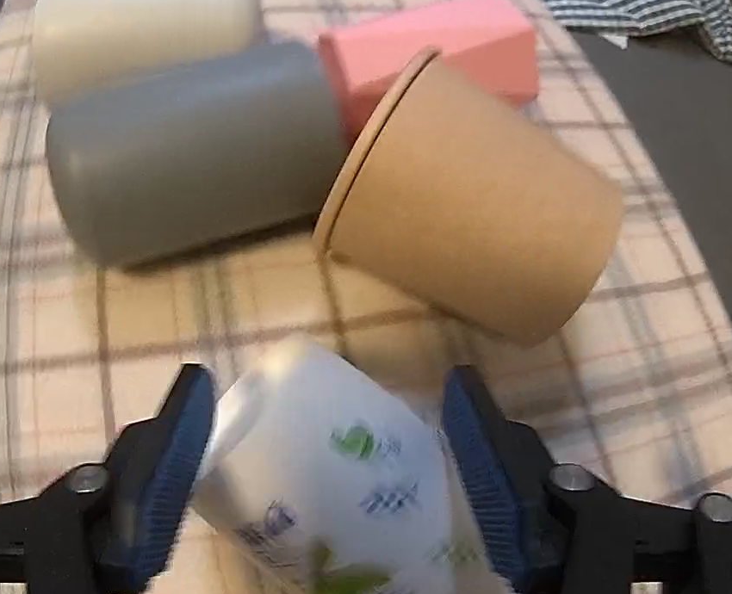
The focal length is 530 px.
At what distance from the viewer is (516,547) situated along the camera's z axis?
7.2 cm

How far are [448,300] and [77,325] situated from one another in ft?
0.472

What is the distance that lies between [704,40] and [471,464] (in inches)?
37.91

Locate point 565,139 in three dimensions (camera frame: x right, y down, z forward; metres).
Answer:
(0.113, -0.086, 0.274)

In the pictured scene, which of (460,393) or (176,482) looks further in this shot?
(460,393)

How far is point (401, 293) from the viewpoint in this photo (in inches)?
8.63

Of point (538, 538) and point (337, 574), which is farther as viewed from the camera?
point (337, 574)

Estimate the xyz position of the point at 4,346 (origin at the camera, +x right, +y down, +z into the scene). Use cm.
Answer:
(-14.6, 2.4, 17.9)

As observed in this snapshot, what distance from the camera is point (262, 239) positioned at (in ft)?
0.721

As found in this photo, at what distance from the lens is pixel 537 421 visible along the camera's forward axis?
0.204 m

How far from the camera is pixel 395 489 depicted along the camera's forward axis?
11.3 cm

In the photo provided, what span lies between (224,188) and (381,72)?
0.284 ft

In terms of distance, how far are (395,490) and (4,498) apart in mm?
151

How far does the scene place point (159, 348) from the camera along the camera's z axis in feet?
0.632

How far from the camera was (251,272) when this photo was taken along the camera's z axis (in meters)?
0.213

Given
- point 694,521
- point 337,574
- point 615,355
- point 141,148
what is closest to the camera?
point 694,521

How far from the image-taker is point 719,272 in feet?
1.716
